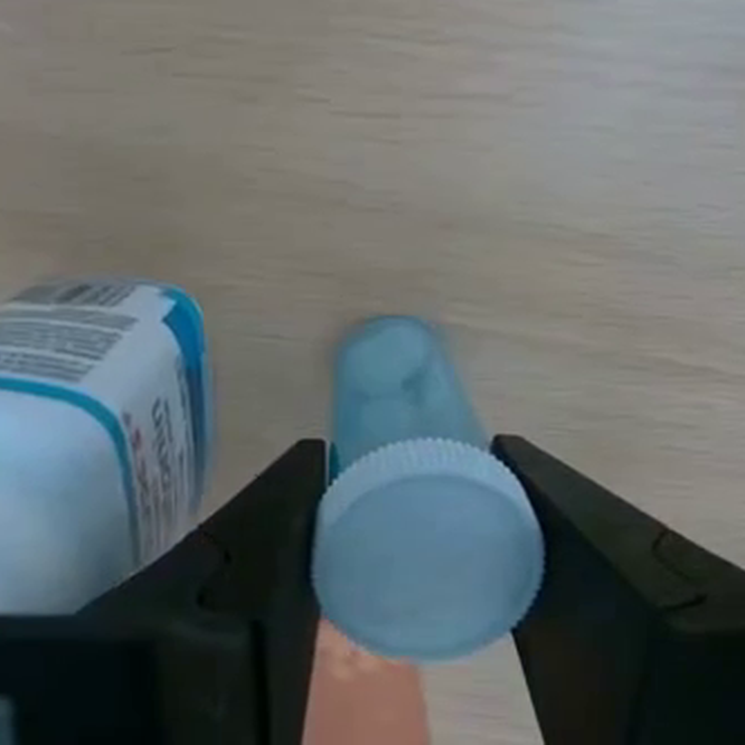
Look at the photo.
[request] How should I move, left or right, to get my gripper in line with the white bottle near (x=7, y=457)?
[reply] left
